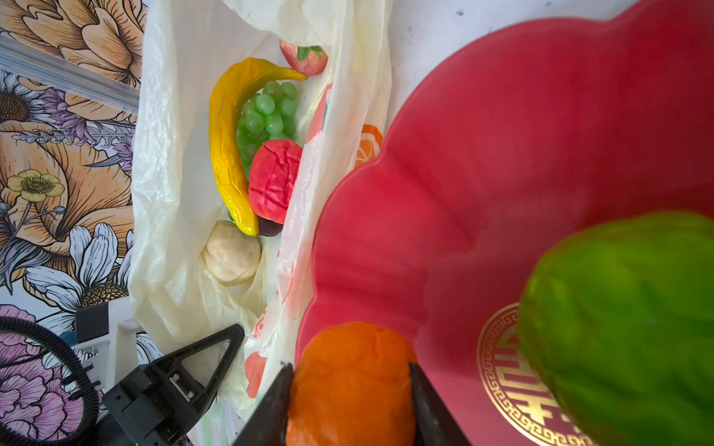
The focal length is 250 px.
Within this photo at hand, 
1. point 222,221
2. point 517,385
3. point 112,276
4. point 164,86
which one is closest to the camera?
point 517,385

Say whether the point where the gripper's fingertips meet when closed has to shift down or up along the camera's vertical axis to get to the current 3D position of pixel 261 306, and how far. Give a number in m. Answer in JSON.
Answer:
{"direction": "down", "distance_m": 0.027}

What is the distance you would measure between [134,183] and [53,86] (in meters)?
0.578

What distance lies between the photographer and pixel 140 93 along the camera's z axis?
18.7 cm

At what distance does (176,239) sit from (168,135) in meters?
0.098

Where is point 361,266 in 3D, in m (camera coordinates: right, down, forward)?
(0.007, 0.017, 0.153)

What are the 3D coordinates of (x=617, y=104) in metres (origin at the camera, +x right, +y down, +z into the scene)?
(0.085, -0.040, 0.080)

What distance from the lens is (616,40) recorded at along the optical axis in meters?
0.077

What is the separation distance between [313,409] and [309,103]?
278 millimetres

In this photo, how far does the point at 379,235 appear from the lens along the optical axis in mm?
146

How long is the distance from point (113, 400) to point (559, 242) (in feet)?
1.077

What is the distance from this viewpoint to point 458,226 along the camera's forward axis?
0.439 ft

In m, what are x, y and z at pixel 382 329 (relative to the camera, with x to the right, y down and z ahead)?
(0.012, 0.031, 0.089)

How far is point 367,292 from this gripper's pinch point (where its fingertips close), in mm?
68

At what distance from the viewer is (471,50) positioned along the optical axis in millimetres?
96

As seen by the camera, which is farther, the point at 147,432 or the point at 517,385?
the point at 147,432

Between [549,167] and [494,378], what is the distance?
0.099 metres

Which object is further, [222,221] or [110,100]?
[110,100]

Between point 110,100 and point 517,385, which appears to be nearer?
point 517,385

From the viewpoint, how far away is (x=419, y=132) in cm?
11.6

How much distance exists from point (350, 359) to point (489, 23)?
187 millimetres

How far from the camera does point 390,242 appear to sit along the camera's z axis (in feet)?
0.483

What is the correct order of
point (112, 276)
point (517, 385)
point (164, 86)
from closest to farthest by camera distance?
point (517, 385)
point (164, 86)
point (112, 276)

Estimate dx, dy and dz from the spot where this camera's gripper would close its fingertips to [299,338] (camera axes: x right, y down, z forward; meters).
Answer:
(-0.032, 0.012, 0.069)

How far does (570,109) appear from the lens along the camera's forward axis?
0.090m

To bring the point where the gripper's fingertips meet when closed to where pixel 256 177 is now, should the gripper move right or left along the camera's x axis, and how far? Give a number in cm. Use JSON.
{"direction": "left", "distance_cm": 7.5}

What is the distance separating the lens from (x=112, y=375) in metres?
0.227
